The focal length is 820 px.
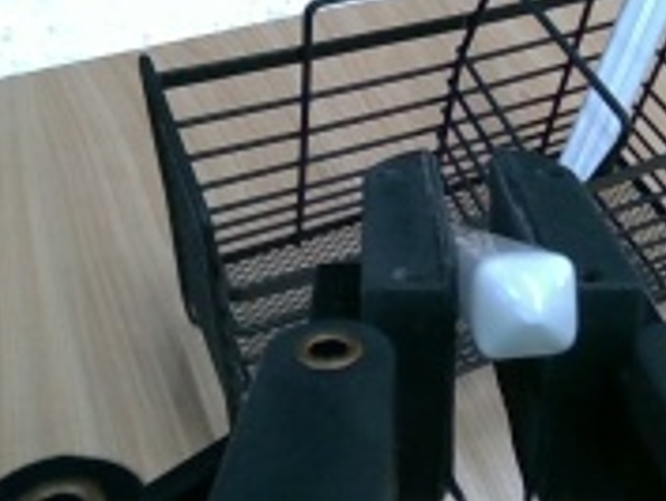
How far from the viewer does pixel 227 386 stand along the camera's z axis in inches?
11.00

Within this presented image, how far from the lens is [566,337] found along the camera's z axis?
0.246 ft

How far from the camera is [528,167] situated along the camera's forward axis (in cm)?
9.9

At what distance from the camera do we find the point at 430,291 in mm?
78

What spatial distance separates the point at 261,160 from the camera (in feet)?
1.305

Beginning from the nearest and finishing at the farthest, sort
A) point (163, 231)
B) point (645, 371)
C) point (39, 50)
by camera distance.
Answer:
1. point (645, 371)
2. point (163, 231)
3. point (39, 50)

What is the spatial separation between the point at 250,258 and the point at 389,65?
0.494ft

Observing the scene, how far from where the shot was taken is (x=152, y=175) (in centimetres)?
39.3

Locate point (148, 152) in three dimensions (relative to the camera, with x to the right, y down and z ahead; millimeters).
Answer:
(-89, -48, 402)

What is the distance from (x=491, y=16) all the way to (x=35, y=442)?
0.226 metres

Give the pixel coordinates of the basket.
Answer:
[348,99]

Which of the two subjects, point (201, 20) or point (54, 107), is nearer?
point (54, 107)

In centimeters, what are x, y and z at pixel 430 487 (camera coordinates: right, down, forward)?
(1.0, 2.3, 8.2)

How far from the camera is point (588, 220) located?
86mm

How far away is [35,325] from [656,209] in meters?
0.266

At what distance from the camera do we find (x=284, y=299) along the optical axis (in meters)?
0.348

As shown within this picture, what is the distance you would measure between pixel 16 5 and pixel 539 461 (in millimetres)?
1541

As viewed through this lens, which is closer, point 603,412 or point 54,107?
point 603,412
